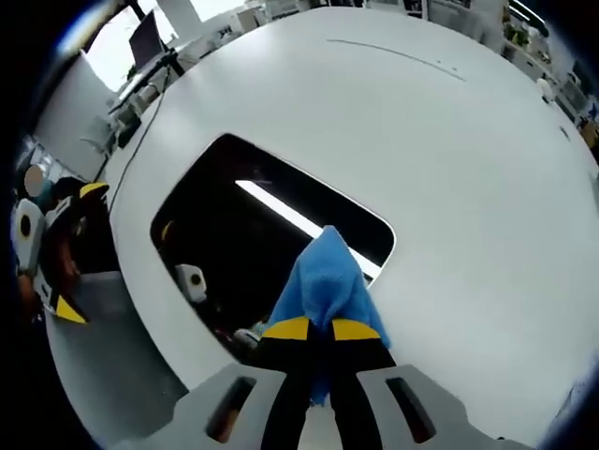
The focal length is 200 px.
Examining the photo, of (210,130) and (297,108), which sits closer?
(297,108)

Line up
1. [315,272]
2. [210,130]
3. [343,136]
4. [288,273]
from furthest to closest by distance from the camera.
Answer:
[210,130]
[343,136]
[288,273]
[315,272]

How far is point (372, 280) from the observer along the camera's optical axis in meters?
0.130

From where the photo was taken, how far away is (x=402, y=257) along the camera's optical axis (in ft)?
0.444

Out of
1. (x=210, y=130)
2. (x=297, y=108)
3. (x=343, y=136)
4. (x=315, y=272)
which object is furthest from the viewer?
(x=210, y=130)

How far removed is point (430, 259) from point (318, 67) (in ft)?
0.987

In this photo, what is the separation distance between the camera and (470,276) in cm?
11.9

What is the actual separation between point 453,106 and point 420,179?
0.494ft

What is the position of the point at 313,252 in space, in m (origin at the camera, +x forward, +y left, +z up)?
(0.118, -0.001, -0.015)

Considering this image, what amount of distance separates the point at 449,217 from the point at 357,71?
237mm

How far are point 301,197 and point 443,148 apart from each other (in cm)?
15.2

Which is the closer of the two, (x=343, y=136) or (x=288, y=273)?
(x=288, y=273)

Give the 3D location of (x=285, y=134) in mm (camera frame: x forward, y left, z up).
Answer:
(191, 27, 99)

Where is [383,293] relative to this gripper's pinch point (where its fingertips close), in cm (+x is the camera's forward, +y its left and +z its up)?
(0.3, -4.0, 0.8)

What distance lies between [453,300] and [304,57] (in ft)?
1.324

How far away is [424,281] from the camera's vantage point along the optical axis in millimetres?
127

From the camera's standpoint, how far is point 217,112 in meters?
0.236

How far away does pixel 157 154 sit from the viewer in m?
0.243

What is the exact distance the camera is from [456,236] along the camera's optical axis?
13.1cm

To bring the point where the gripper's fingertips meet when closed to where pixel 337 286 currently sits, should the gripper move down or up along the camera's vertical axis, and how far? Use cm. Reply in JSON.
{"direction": "up", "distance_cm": 2.4}

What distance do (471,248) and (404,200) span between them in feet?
0.242

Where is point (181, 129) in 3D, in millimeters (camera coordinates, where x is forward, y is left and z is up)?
(247, 218, 164)

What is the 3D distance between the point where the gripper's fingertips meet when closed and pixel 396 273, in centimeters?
5.6

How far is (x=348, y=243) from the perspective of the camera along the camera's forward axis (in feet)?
0.463

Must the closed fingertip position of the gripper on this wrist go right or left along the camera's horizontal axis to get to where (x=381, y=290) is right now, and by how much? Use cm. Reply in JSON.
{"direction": "right", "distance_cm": 3.9}

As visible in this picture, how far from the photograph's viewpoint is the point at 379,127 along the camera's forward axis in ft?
0.575
